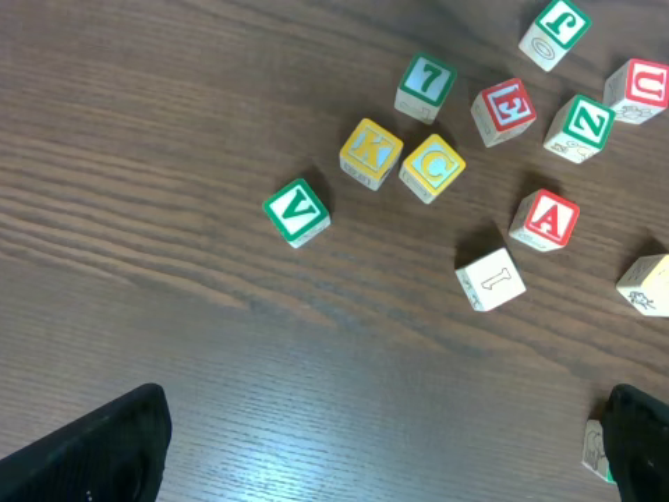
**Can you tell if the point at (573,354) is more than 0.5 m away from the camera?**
No

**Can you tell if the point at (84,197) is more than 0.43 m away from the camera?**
No

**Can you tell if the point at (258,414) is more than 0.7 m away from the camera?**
No

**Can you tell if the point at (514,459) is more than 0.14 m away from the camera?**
Yes

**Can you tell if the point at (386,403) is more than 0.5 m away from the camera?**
No

